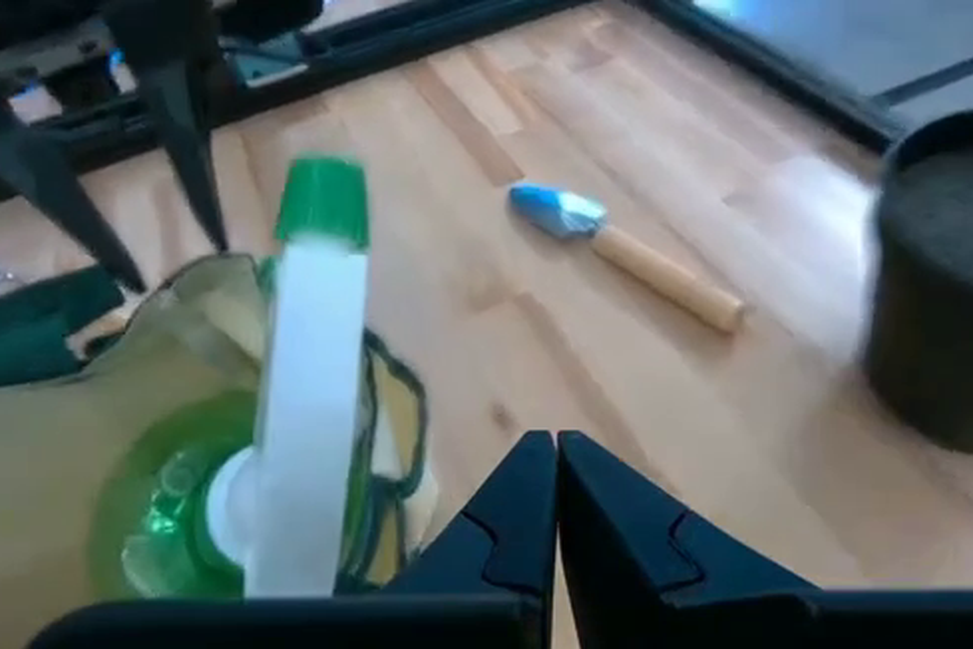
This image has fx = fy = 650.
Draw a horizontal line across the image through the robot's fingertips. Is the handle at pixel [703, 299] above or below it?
In the image, the handle at pixel [703, 299] is above the robot's fingertips.
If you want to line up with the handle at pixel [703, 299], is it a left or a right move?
Right, judging by the image.
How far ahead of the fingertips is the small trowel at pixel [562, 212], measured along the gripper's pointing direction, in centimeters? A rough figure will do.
29 centimeters in the pointing direction.
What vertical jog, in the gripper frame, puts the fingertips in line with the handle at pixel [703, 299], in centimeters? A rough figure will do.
The gripper should go 3 centimeters down.
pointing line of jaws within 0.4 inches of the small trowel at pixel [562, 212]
no
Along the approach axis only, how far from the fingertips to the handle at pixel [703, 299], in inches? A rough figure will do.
Approximately 8 inches.
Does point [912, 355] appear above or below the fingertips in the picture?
In the picture, point [912, 355] is above the fingertips.
